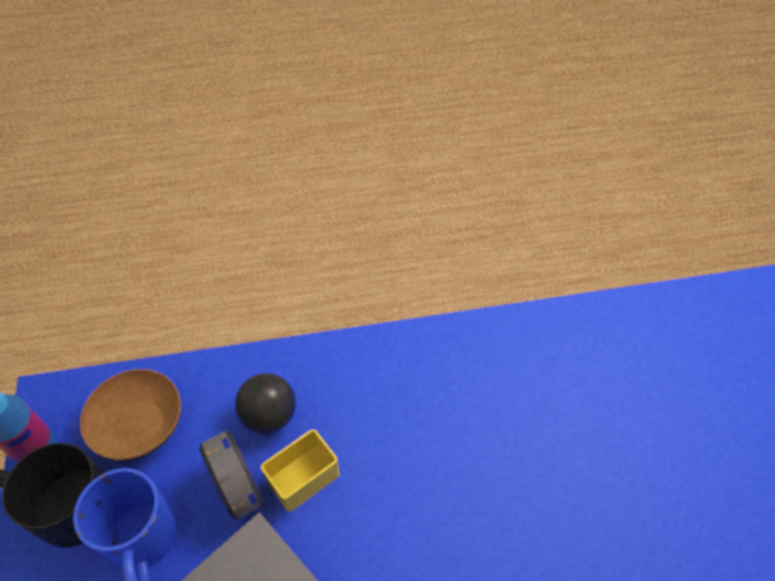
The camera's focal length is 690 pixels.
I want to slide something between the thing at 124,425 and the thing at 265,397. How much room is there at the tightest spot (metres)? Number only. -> 0.06
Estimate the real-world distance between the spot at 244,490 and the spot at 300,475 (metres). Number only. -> 0.09
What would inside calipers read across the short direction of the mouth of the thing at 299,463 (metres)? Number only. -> 0.04
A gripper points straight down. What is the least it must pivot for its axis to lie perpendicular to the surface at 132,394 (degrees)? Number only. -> 32
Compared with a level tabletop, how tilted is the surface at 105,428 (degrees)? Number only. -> 31
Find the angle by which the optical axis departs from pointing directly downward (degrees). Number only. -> 36
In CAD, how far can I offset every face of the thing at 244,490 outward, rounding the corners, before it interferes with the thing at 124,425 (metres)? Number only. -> 0.05
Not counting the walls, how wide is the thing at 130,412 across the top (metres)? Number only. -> 0.11
